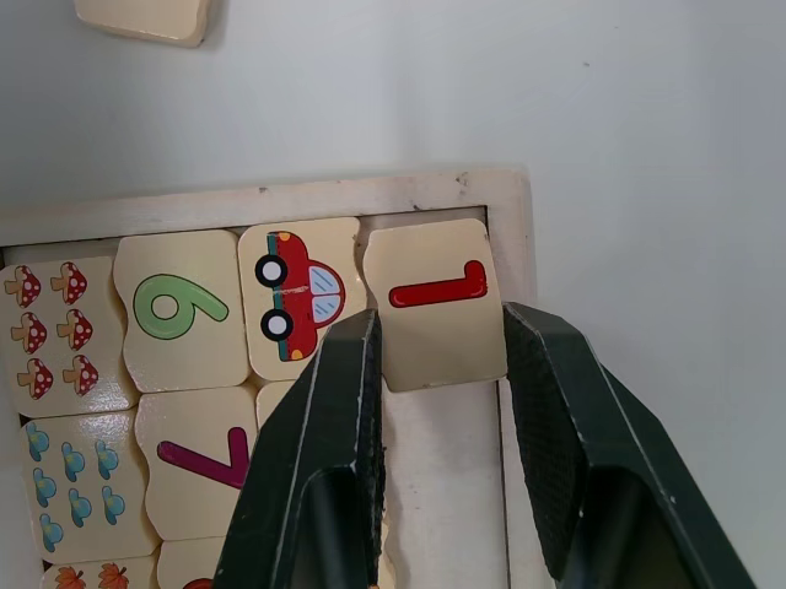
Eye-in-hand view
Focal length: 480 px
Considering the gripper fingers open to 1 cm, is the pale wooden tile at (176, 279) narrow enough to fit between them? Reply YES or NO.

NO

Tell me the move, in the camera's own directions (left/right, up/down, forward/back), that brings the pale wooden tile at (176, 279) to where the puzzle board at (493, 196) is. (Unit: cm)

Right: 7.3 cm; up: 1.9 cm; forward: 0.2 cm

